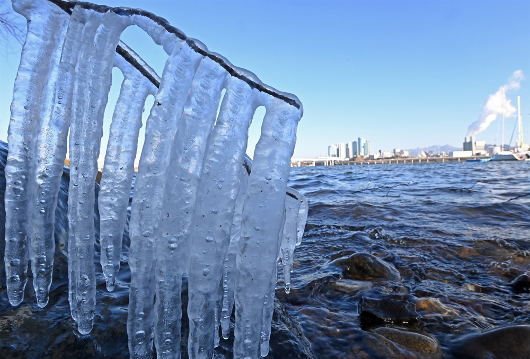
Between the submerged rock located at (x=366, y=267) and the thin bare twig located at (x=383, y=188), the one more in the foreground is the submerged rock.
